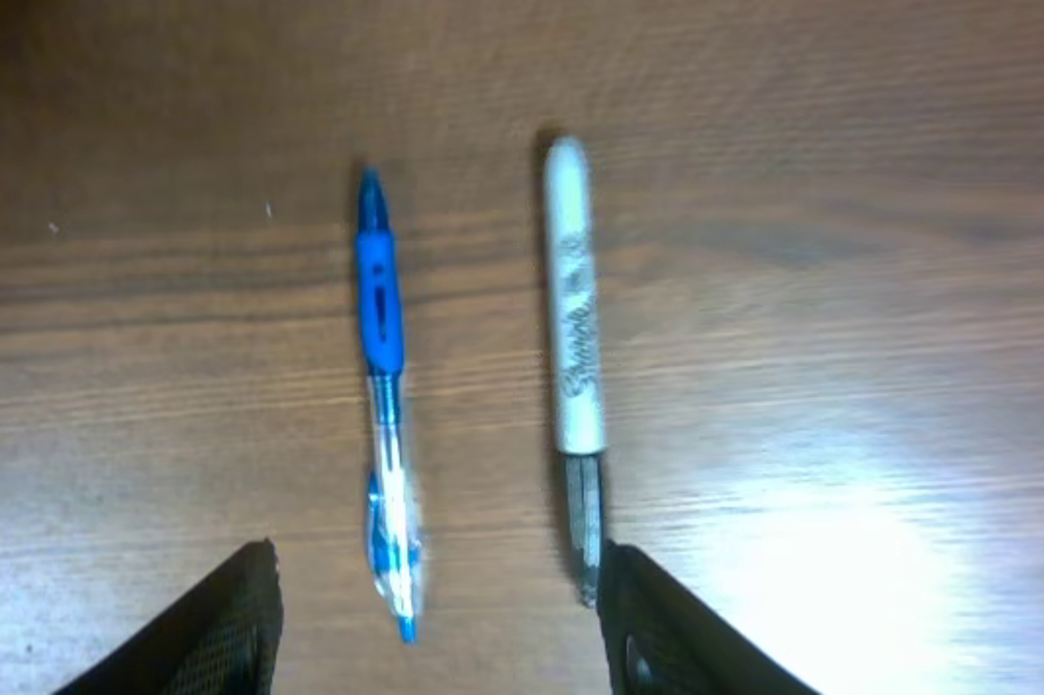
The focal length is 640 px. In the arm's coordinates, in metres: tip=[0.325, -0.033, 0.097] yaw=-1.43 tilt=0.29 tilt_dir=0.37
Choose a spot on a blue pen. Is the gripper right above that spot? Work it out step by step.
Blue pen: pixel (394, 549)
Where the gripper would land: (466, 407)
Error right in the picture ≈ -0.021 m
Error up in the picture ≈ -0.044 m
Picture right, in the arm's axes = (cos(yaw), sin(yaw)) = (cos(-1.43), sin(-1.43)) = (0.140, -0.990)
Picture up, in the arm's axes = (-sin(yaw), cos(yaw)) = (0.990, 0.140)
Move = error right × picture right + error up × picture up = -0.021 × (0.140, -0.990) + (-0.044) × (0.990, 0.140) = (-0.046, 0.015) m
Goal = tip + move = (0.325, -0.033) + (-0.046, 0.015) = (0.279, -0.018) m
Length of the move = √((-0.046)² + 0.015²) = 0.048 m
Lined up (within 0.02 m)? 0.048 ≥ 0.02, so no
